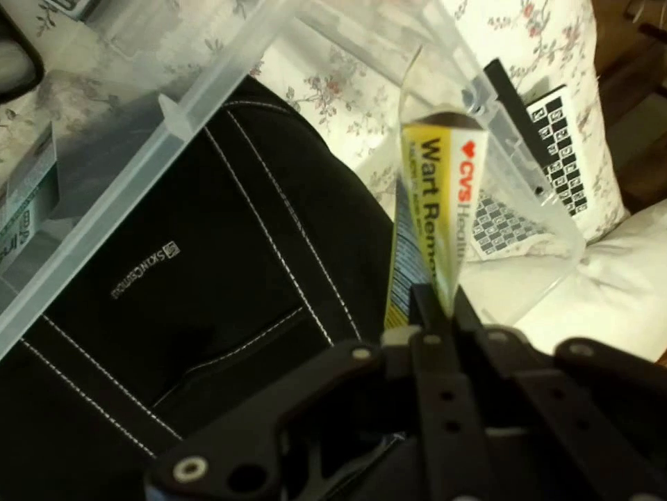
* **the black tote bag at x=225, y=236 z distance from camera:** 15.1 in
* **the yellow sachet at x=438, y=188 depth from viewpoint:** 5.7 in
* **depth to the spot at pixel x=73, y=165:** 12.5 in
* **the black tote bag at x=225, y=236 distance from the spot at pixel x=73, y=165:** 4.4 in
